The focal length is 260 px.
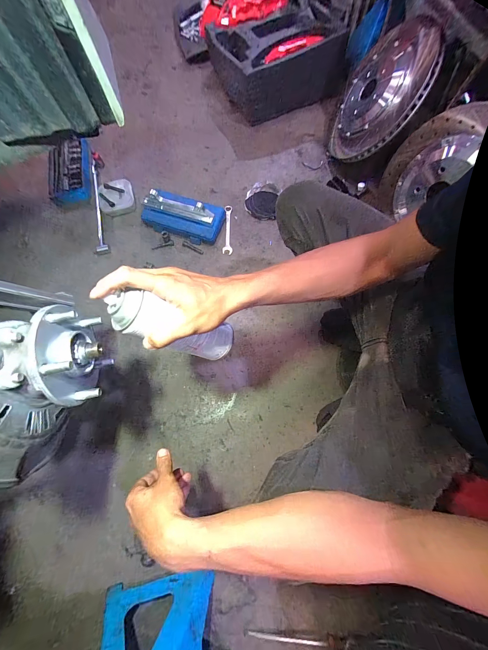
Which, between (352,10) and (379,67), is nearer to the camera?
(379,67)

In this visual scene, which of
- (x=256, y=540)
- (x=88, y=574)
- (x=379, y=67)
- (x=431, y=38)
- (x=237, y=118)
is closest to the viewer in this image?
(x=256, y=540)

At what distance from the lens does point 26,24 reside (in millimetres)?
343

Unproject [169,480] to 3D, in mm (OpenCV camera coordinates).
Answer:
(-101, 211, 353)

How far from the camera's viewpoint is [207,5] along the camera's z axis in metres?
1.115

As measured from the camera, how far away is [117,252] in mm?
869

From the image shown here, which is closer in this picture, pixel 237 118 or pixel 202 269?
pixel 202 269

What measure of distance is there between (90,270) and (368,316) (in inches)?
32.86

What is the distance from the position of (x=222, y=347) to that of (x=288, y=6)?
1500 millimetres

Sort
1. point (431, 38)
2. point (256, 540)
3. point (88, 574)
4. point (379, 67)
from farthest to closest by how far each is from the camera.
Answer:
point (379, 67), point (431, 38), point (88, 574), point (256, 540)

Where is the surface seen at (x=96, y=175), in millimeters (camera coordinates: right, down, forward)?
(-538, -544, 951)

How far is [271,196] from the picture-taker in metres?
0.916

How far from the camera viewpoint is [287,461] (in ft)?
1.354

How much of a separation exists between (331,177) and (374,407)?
2.693 feet

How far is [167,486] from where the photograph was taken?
34.5 centimetres

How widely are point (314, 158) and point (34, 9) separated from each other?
0.882 meters

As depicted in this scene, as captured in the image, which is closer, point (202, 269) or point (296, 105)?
point (202, 269)

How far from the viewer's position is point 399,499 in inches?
13.86

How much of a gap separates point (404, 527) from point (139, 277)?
0.390 meters

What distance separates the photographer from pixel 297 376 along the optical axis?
0.751m

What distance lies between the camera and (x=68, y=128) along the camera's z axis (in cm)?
47.9

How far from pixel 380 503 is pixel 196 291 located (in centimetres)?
33.5

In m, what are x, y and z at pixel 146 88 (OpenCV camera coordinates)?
(-0.409, -0.993, 1.096)
